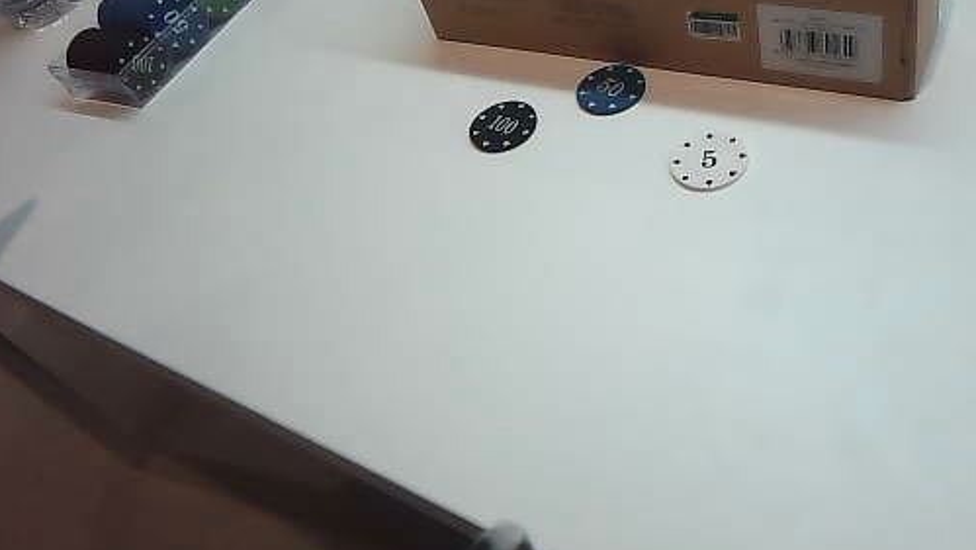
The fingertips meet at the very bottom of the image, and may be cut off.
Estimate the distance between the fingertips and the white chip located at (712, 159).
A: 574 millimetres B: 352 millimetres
B

